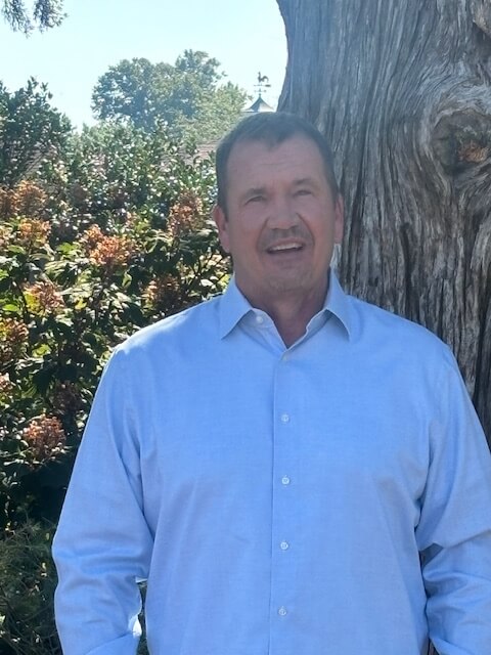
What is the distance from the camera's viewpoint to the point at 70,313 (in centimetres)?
485

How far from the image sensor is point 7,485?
4.50 meters

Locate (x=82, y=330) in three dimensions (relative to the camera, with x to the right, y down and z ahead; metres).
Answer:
(-0.74, 0.01, 4.86)

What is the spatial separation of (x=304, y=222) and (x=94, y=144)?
9.47 meters

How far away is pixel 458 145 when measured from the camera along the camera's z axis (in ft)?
8.38

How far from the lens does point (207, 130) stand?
4078 centimetres

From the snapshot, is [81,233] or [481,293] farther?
[81,233]

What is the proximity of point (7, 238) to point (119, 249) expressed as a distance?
2.50 ft

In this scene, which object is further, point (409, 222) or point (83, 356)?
point (83, 356)

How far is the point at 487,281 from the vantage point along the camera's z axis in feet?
9.17

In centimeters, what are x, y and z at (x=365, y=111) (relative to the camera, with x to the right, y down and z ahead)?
(32, -58, 287)

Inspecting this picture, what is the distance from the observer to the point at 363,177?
290 centimetres

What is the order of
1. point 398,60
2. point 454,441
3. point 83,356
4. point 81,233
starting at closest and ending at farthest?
1. point 454,441
2. point 398,60
3. point 83,356
4. point 81,233

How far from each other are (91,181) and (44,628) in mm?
5746

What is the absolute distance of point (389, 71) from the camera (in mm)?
2795

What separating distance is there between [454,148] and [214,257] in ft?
10.3

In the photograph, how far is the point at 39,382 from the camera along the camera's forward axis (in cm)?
473

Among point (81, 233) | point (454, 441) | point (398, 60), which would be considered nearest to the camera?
point (454, 441)

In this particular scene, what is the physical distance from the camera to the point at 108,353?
16.4ft

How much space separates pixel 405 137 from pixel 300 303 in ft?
1.83

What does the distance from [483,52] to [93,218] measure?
5637 millimetres

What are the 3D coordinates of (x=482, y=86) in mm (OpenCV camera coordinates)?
(569, -579, 2564)

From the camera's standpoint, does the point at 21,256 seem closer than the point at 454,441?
No
